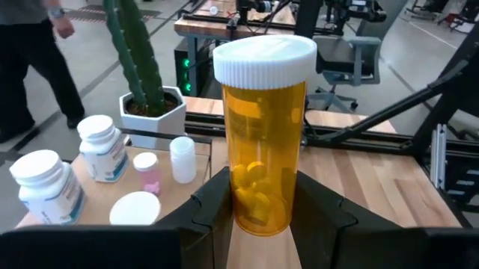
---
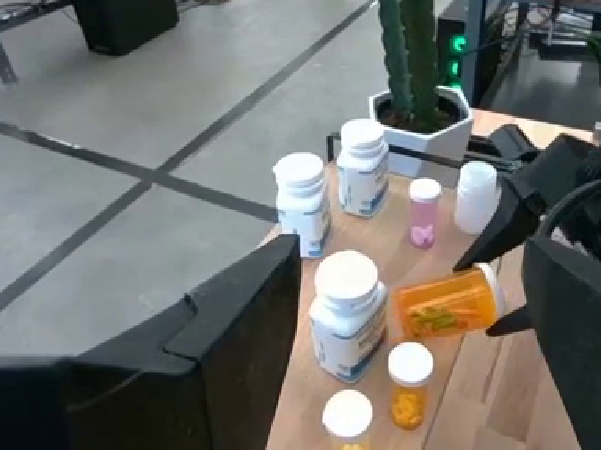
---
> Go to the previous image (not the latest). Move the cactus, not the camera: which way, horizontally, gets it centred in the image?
Right
